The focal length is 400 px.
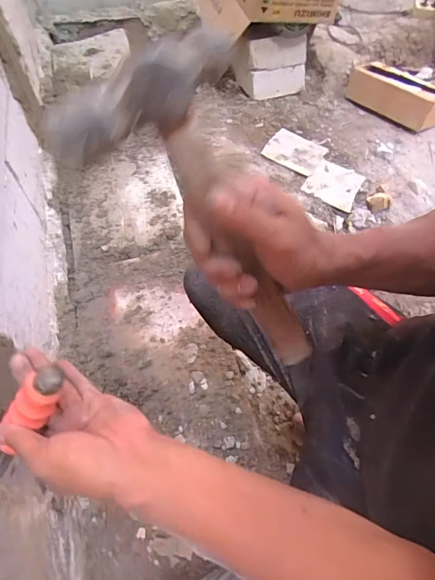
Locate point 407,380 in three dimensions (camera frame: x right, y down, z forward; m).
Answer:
(0.172, 0.081, 0.367)

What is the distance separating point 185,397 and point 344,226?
653 millimetres

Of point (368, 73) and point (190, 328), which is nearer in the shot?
point (190, 328)

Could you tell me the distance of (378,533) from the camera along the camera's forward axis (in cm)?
30.0

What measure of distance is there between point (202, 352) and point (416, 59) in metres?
1.422

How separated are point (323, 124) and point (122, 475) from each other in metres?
1.307

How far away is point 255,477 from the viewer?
1.062ft

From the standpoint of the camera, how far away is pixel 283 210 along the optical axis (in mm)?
275

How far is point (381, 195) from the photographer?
112.5cm

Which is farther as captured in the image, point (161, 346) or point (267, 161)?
point (267, 161)

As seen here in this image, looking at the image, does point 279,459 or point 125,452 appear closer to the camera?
point 125,452

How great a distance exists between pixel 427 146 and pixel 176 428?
115.5 centimetres

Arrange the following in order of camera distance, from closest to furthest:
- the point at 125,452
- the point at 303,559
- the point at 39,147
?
the point at 303,559, the point at 125,452, the point at 39,147

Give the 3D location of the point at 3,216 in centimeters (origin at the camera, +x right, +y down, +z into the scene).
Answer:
(-39.0, -13.4, 72.6)

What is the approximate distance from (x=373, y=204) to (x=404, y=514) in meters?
0.920

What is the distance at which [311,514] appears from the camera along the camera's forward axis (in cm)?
30.2

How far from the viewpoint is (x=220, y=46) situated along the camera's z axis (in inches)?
45.16

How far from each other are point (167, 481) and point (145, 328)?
0.540 meters

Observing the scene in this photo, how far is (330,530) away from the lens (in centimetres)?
29.2

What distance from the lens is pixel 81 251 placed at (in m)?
0.991

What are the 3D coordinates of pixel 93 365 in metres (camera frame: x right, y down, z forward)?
(-0.237, 0.143, 0.775)

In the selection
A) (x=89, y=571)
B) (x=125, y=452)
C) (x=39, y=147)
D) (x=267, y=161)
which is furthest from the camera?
(x=267, y=161)

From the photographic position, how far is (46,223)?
0.960 metres
